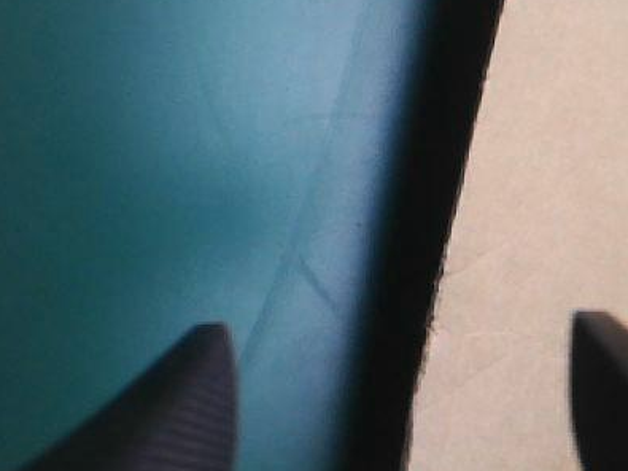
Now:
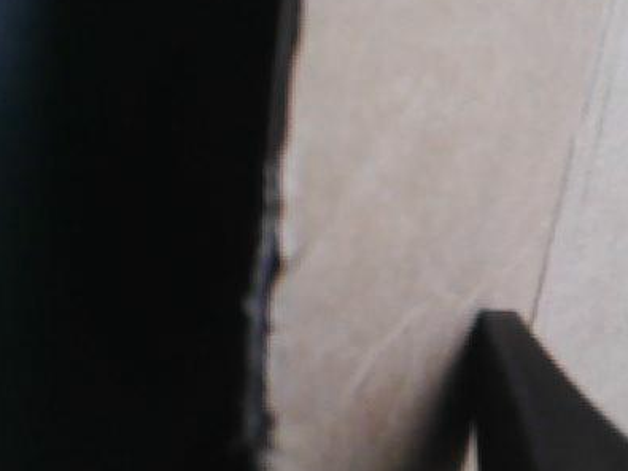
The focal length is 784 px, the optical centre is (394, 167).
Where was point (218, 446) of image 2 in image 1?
on the gripper
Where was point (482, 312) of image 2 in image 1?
moved
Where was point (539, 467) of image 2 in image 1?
on the gripper
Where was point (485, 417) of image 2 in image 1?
on the gripper
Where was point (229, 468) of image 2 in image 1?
on the gripper
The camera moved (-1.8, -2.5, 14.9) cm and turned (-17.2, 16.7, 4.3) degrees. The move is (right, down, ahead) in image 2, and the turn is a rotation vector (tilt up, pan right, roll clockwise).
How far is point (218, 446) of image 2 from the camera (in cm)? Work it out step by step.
In image 1: it moves with the camera, so can't triangulate
Depth by eye ≈ 8.2 cm
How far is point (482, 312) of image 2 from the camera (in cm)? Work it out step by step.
In image 1: it moved, so can't triangulate
Depth by eye ≈ 11.4 cm
